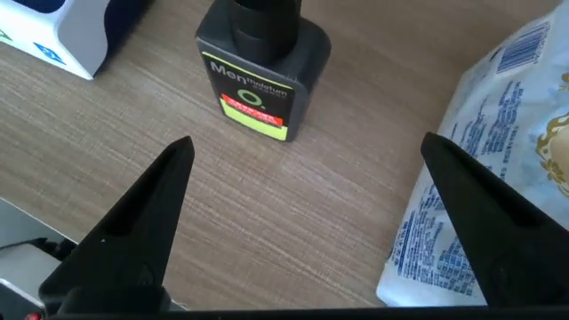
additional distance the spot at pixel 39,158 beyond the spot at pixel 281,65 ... 0.080 meters
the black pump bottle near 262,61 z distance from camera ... 0.136 meters
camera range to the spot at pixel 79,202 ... 0.214 meters
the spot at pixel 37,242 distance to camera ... 0.206 meters
